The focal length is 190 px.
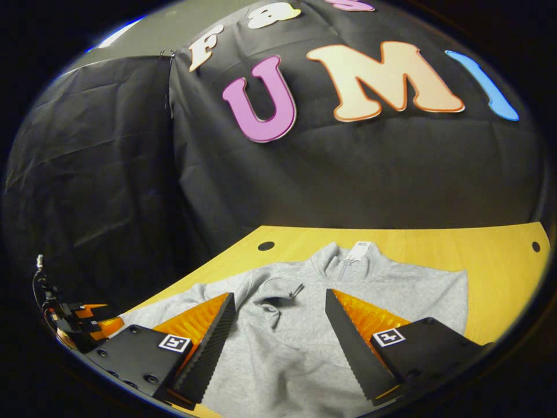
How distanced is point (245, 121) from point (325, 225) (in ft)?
1.598

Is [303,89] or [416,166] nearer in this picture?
[416,166]

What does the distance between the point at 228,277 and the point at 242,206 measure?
0.393 meters

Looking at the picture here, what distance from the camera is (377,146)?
0.398 meters

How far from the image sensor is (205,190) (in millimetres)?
860

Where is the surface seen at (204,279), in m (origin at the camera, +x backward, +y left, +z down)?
(-0.460, 0.209, 0.224)

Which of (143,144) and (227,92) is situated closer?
(227,92)

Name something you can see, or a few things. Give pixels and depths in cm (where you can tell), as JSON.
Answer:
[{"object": "grey zip-neck garment", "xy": [400, 290], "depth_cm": 24.7}, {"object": "yellow table", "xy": [493, 255]}]

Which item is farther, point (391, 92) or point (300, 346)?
point (391, 92)

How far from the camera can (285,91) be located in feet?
1.457

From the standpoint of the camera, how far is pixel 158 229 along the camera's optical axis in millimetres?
771

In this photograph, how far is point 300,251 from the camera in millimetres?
511

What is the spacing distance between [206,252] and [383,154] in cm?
105.4

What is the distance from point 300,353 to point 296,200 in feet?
1.675

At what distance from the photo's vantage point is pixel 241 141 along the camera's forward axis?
629 mm

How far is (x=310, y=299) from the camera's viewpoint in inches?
12.16

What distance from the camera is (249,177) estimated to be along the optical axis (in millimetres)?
682

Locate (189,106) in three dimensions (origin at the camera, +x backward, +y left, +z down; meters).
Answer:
(-0.677, 0.420, -0.554)
